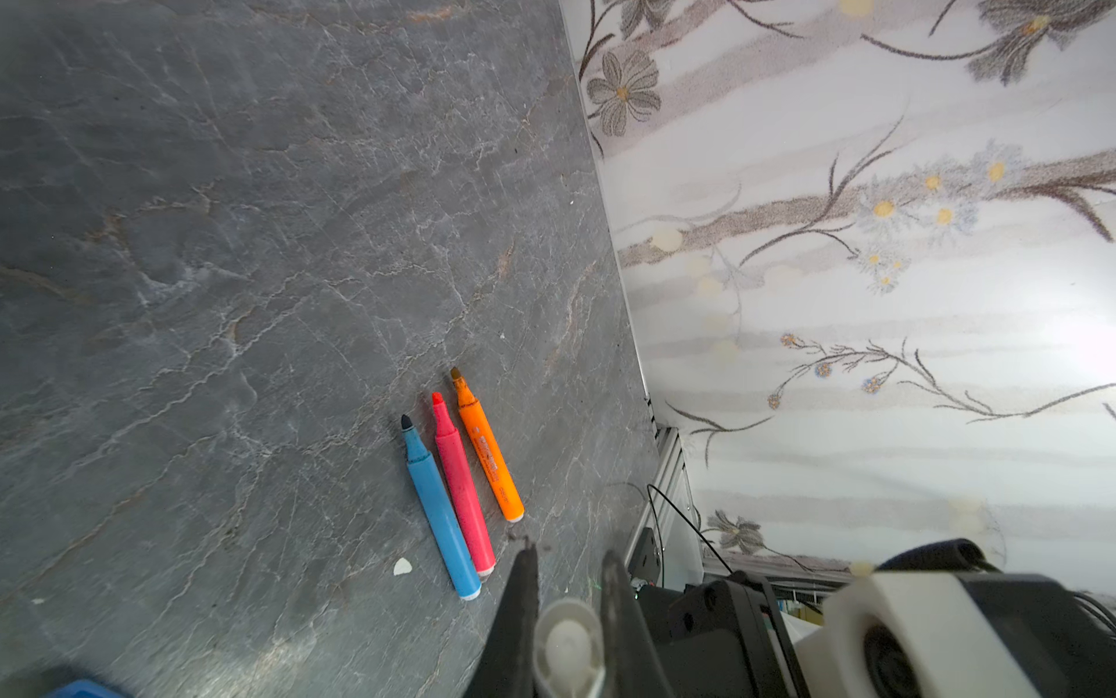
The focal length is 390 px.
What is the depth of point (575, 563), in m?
0.38
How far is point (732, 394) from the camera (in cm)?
64.3
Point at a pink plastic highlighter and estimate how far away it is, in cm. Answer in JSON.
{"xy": [451, 449], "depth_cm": 24.4}
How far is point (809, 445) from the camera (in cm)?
62.0
